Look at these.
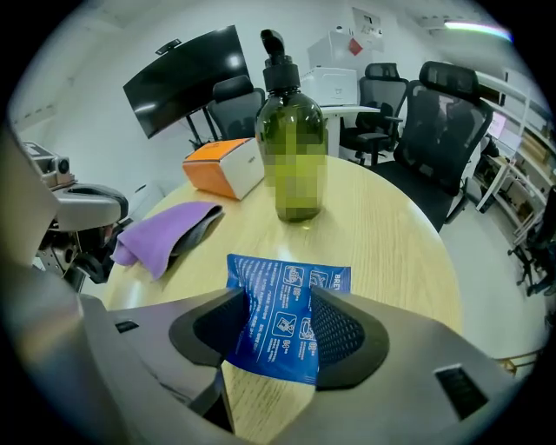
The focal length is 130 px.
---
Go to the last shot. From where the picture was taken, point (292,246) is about 17.5 centimeters away.
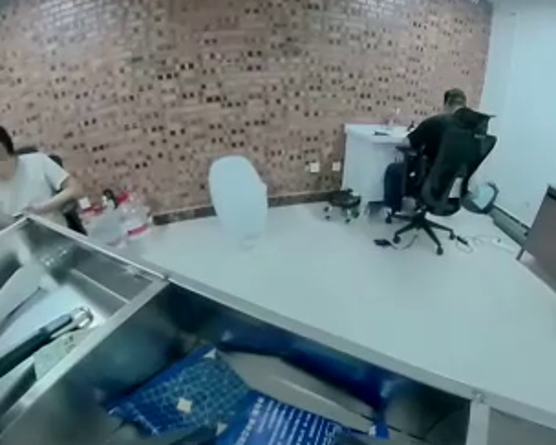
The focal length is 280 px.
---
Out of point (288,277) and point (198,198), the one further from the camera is point (198,198).
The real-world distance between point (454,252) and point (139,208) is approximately 320.6 centimeters.
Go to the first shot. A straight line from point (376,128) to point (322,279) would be 210.8 centimeters long.
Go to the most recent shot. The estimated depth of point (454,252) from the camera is 259.2 centimeters.
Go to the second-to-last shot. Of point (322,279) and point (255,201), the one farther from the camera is point (255,201).
